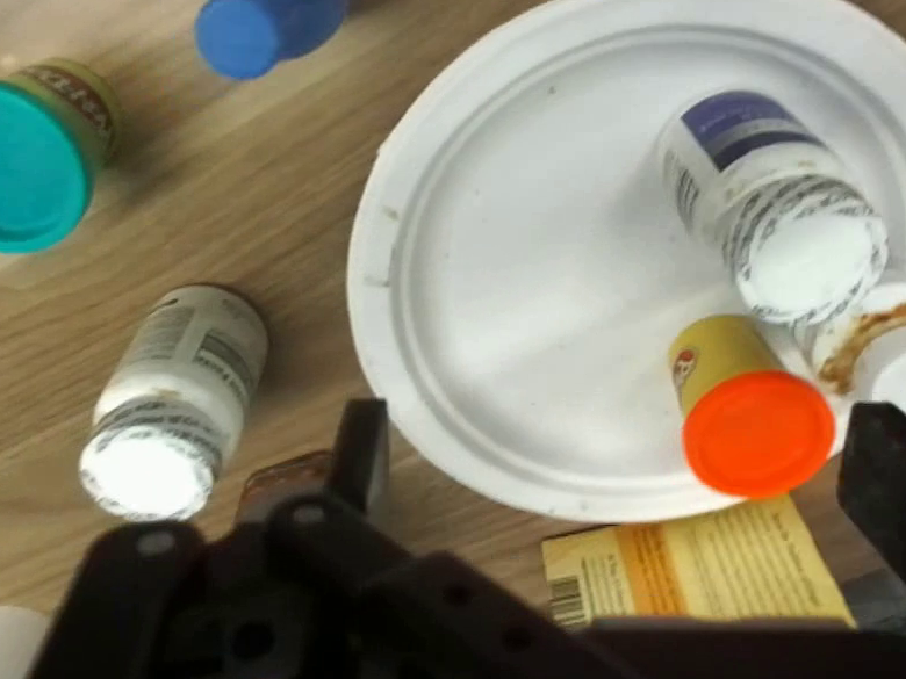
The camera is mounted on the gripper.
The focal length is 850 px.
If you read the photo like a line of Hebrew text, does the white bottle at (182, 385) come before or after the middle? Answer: After
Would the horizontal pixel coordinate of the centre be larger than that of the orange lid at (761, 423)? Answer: No
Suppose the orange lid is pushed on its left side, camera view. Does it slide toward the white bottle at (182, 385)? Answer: No
